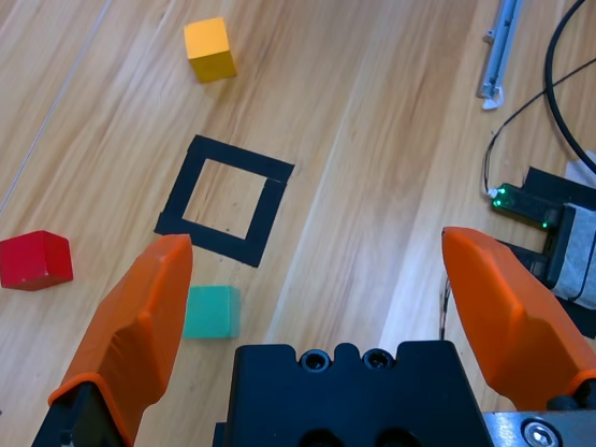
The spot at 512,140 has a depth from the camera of 39.1 centimeters.
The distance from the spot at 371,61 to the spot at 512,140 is 15.4 centimeters.
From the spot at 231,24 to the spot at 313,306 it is 30.1 centimeters.
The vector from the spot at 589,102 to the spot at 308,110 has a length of 26.4 centimeters.
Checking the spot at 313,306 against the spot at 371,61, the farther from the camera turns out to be the spot at 371,61.
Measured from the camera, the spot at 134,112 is 41.8 centimeters away.
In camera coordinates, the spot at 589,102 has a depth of 39.7 centimeters.
